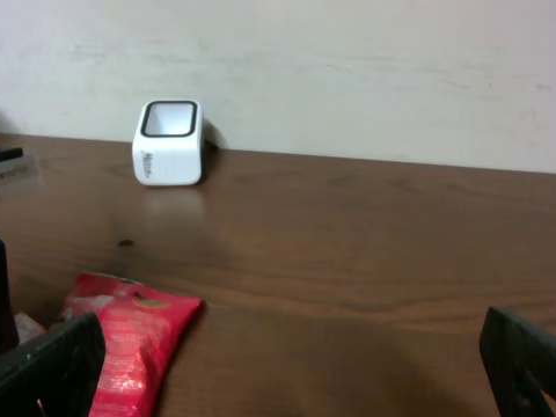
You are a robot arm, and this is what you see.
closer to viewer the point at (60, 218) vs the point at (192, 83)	point at (60, 218)
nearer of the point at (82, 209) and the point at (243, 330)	point at (243, 330)
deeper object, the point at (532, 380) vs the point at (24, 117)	point at (24, 117)
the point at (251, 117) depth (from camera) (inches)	23.3
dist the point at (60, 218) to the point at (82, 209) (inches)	1.0
